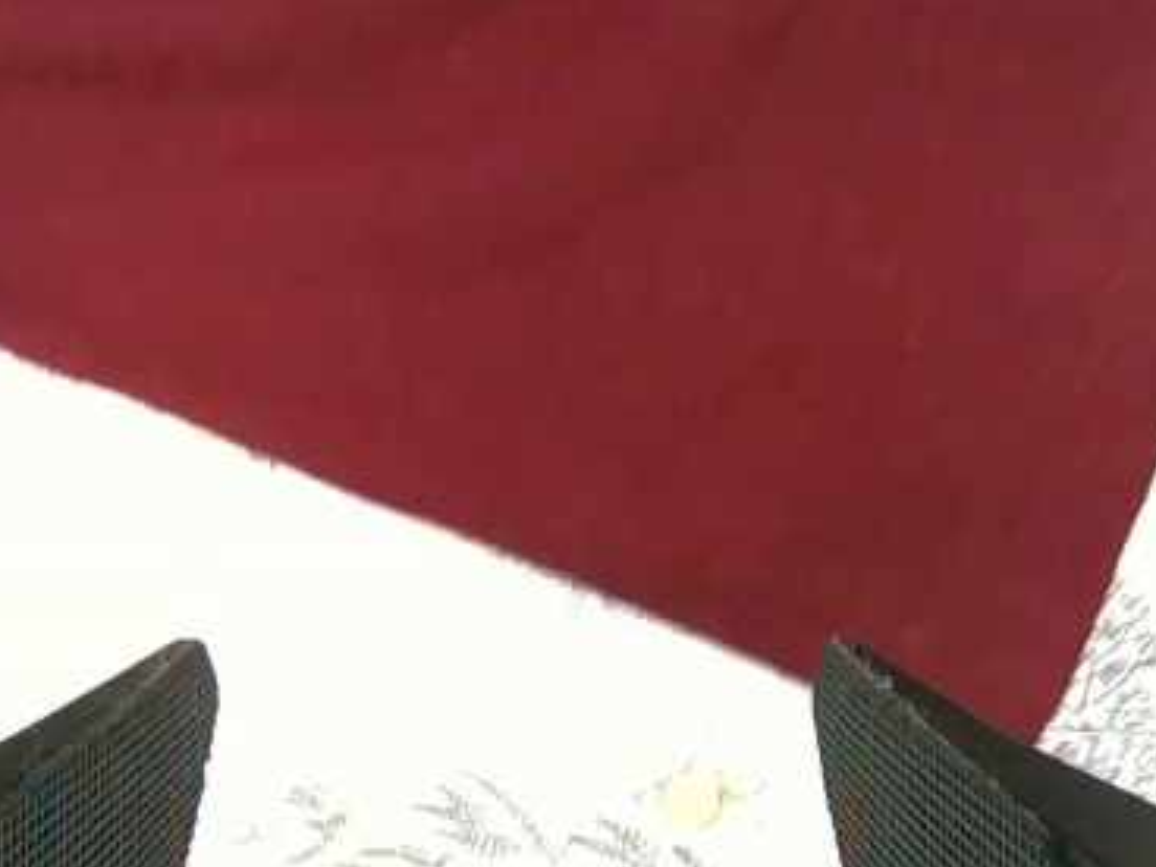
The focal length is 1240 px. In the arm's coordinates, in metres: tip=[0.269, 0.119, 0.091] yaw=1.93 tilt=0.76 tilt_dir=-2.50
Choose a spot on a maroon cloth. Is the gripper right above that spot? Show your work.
Maroon cloth: pixel (698, 164)
Spot straight below the gripper: (628, 549)
Offset right in the image ≈ 0.011 m
Offset up in the image ≈ 0.067 m
Image right, in the arm's axes = (cos(yaw), sin(yaw)) = (cos(1.93), sin(1.93)) = (-0.352, 0.936)
Image up, in the arm's axes = (-sin(yaw), cos(yaw)) = (-0.936, -0.352)
Move = offset right × image right + offset up × image up = 0.011 × (-0.352, 0.936) + 0.067 × (-0.936, -0.352) = (-0.067, -0.013) m
Goal = tip + move = (0.269, 0.119) + (-0.067, -0.013) = (0.202, 0.106) m
Distance to move = √((-0.067)² + (-0.013)²) = 0.068 m
Lined up (within 0.02 m)? 0.068 ≥ 0.02, so no
